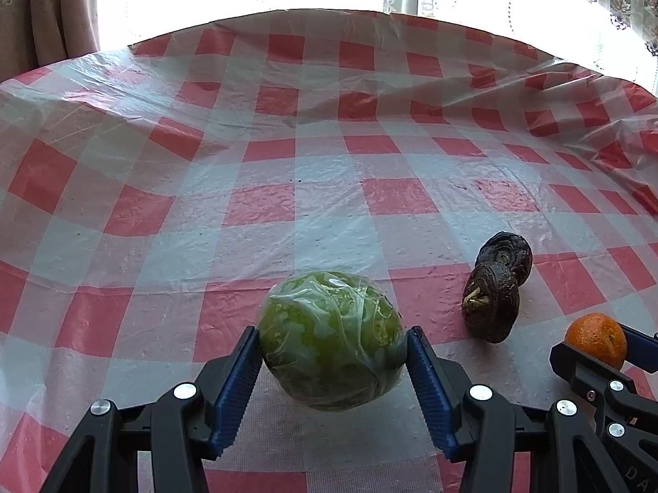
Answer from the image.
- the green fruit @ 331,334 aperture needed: 52 millimeters
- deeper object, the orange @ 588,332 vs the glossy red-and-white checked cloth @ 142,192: the glossy red-and-white checked cloth
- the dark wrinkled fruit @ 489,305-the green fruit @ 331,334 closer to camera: the green fruit
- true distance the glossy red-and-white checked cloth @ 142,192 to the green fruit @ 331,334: 247 millimeters
